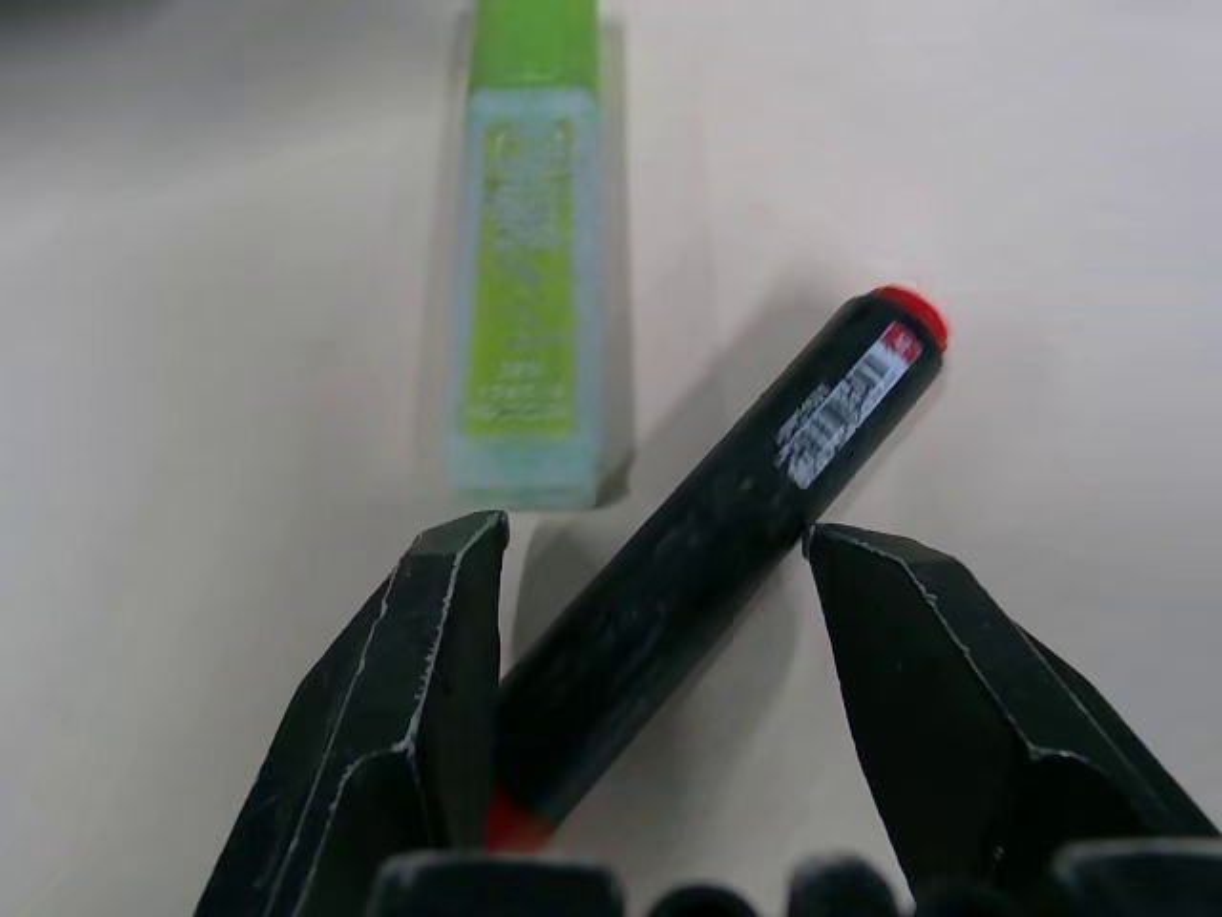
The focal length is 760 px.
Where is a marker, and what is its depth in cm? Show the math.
Location: (716, 524)
Edge pixels: (664, 502), (756, 585)
Apparent size = √((756 - 664)² + (585 - 502)²) = 124 px
True size ≈ 1.8 cm
Depth = focal length · true size / apparent size = 760 · 1.8 / 124 = 11.0 cm
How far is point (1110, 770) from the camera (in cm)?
5.8
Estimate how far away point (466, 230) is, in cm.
13.0
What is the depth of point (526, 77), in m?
0.141
